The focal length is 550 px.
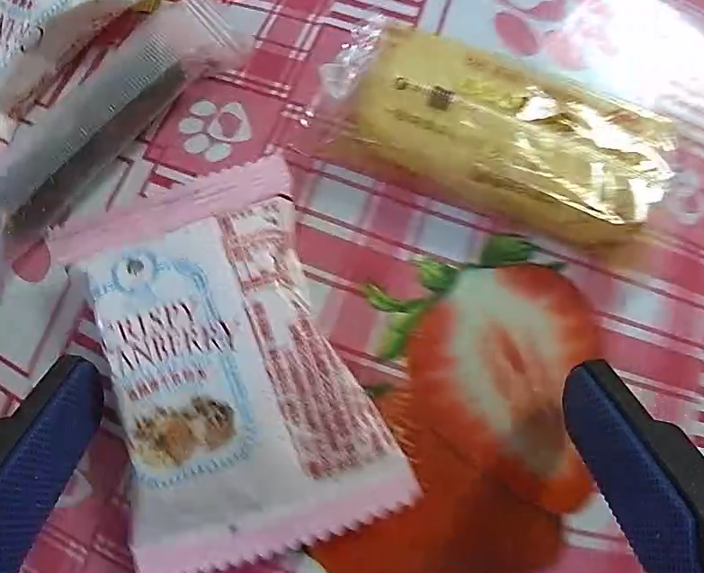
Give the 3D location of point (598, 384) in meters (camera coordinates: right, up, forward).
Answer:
(0.048, -0.020, 0.100)

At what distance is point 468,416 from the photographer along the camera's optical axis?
0.117 m

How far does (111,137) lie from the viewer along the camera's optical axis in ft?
0.403

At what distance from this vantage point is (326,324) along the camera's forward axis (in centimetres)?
12.2

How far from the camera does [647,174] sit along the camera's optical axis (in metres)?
0.118

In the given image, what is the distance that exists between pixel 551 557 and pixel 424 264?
75 mm

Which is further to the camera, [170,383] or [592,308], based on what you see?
[592,308]

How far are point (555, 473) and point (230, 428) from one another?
0.232 ft

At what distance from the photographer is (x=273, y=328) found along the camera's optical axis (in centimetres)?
10.4

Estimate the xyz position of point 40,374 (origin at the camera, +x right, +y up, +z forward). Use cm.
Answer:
(-7.3, -2.3, 11.6)

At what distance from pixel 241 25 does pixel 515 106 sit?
79 millimetres

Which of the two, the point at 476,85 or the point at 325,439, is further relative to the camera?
the point at 476,85

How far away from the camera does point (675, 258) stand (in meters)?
0.128

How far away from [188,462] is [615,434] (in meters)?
0.078

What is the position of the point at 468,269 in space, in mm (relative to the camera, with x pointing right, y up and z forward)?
(27, 4, 126)

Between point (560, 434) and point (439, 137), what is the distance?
7.2 centimetres

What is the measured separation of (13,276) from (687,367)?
17.0 cm

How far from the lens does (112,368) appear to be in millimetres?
98

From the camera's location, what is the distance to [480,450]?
0.115 meters

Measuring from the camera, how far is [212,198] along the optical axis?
0.116 meters

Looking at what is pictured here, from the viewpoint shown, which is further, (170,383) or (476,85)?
(476,85)
